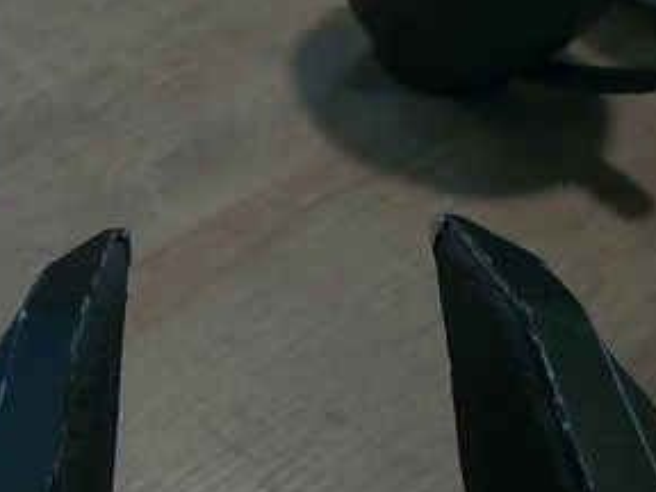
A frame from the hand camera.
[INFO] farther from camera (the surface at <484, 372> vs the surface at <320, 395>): the surface at <320, 395>
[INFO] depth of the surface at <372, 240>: 9.0 inches
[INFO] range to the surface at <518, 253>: 4.2 inches
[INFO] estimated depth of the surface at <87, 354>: 3.2 inches
